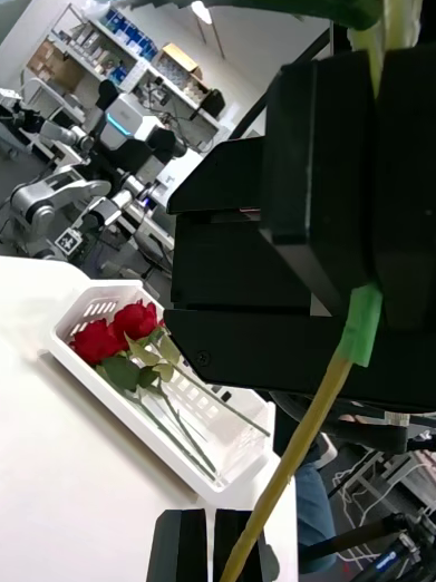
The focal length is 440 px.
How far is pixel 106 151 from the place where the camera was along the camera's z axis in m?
2.164

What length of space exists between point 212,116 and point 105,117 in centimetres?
401.7

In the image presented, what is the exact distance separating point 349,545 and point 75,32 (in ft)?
21.413

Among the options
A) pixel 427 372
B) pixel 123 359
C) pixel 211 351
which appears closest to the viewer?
pixel 427 372

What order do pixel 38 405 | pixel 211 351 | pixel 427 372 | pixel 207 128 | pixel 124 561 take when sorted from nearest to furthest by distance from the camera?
pixel 427 372 < pixel 211 351 < pixel 124 561 < pixel 38 405 < pixel 207 128

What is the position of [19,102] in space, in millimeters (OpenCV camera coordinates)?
(-860, -820, 1895)

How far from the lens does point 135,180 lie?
2163 mm

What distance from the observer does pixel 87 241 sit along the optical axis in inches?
79.96

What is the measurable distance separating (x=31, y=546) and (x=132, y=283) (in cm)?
50.3

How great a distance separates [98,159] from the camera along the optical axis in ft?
7.147

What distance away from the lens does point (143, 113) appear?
83.56 inches

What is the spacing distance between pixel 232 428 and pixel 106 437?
12.00 inches

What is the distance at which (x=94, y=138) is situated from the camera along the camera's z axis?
219.2cm

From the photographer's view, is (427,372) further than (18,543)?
No

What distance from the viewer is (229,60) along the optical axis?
5.773 meters

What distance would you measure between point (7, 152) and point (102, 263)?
2.114m

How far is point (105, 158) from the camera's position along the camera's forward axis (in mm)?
2173

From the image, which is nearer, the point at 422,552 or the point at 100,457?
the point at 100,457

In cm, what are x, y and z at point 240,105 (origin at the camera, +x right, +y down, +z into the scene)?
(29.5, -245.9, 585.3)

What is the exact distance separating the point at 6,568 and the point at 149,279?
4126mm

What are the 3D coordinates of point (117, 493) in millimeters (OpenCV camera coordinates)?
(-116, 235, 496)

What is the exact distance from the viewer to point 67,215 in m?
2.249

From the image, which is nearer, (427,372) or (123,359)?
(427,372)
